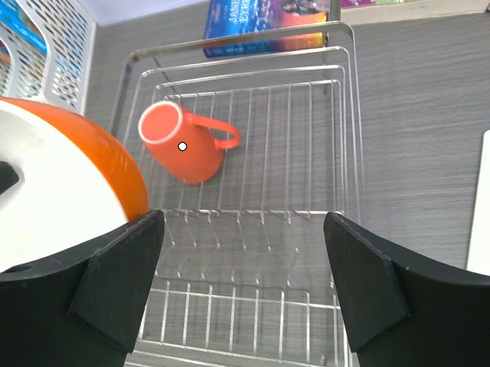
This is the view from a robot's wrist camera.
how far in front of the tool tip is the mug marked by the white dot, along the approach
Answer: 17.5 cm
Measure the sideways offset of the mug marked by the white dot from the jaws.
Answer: 7.2 cm to the left
